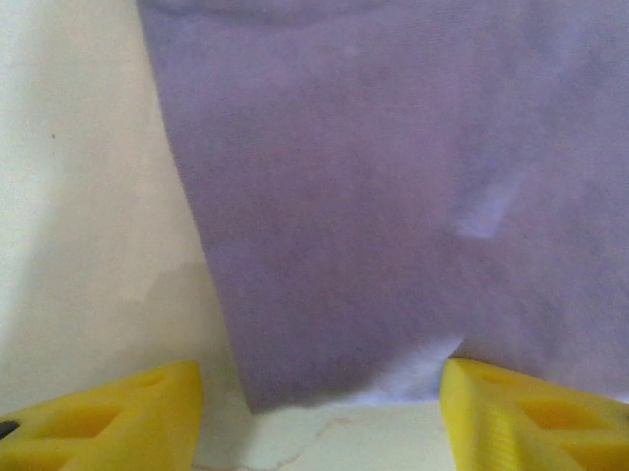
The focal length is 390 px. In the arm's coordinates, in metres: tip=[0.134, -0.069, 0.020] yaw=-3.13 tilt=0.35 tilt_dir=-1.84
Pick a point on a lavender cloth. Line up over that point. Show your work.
Lavender cloth: pixel (405, 167)
Going straight down, the gripper lands at: (317, 361)
Error right in the picture ≈ 0.023 m
Error up in the picture ≈ 0.051 m
Picture right, in the arm's axes = (cos(yaw), sin(yaw)) = (cos(-3.13), sin(-3.13)) = (-1.000, -0.012)
Picture up, in the arm's axes = (-sin(yaw), cos(yaw)) = (0.012, -1.000)
Move = error right * picture right + error up * picture up = 0.023 * (-1.000, -0.012) + 0.051 * (0.012, -1.000) = (-0.022, -0.051) m
Target = tip + move = (0.134, -0.069) + (-0.022, -0.051) = (0.112, -0.120) m
Length of the move = sqrt((-0.022)^2 + (-0.051)^2) = 0.056 m
Lined up already (within 0.02 m)? 0.056 >= 0.02, so no
